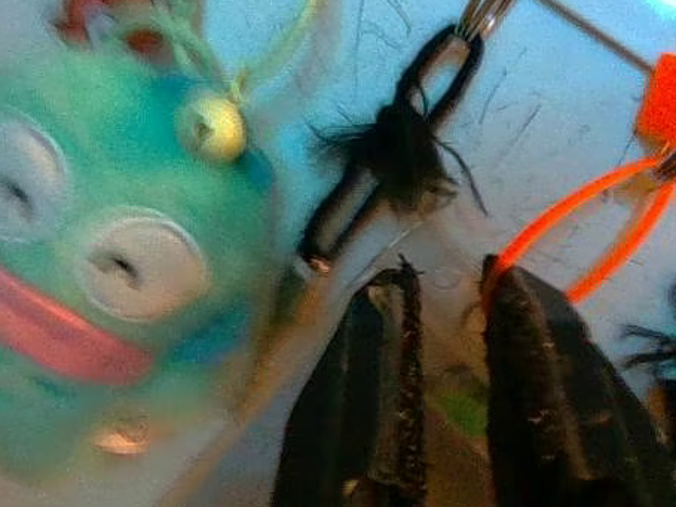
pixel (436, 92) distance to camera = 0.12 m
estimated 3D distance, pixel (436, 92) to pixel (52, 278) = 0.08 m
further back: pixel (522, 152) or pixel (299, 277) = pixel (299, 277)
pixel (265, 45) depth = 0.13 m
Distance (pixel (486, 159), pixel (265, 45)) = 0.05 m
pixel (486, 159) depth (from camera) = 0.12 m
